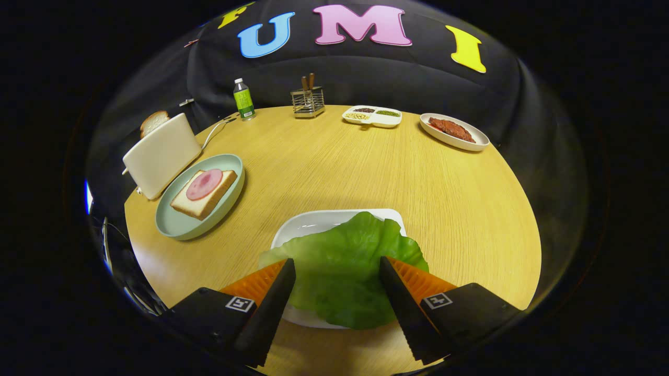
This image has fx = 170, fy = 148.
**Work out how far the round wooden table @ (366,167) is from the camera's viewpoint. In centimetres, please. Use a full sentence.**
Relative to the camera, the round wooden table @ (366,167) sits at a depth of 27.5 centimetres.

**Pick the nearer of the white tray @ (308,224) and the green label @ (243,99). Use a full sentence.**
Of the white tray @ (308,224) and the green label @ (243,99), the one in front from the camera's view is the white tray.

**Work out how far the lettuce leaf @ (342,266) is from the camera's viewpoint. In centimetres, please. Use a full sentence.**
The z-distance from the camera to the lettuce leaf @ (342,266) is 13.7 centimetres.

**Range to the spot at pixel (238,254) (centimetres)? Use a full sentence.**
Measured from the camera, the spot at pixel (238,254) is 17.1 centimetres away.

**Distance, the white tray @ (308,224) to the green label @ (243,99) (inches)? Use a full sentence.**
Measured in 3D, the distance from the white tray @ (308,224) to the green label @ (243,99) is 24.7 inches.

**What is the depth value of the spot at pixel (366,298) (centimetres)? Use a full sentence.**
In this image, the depth of the spot at pixel (366,298) is roughly 11.4 centimetres.

